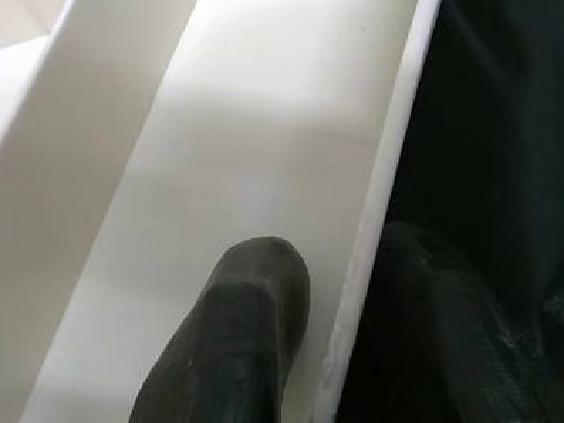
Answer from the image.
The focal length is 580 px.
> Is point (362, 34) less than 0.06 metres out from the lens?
No
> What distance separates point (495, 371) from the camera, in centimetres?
6.0 centimetres
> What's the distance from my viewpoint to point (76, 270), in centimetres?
12.5 centimetres
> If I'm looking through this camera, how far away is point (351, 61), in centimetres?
13.8 centimetres
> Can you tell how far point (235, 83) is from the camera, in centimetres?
14.4 centimetres
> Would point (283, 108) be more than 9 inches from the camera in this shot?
No
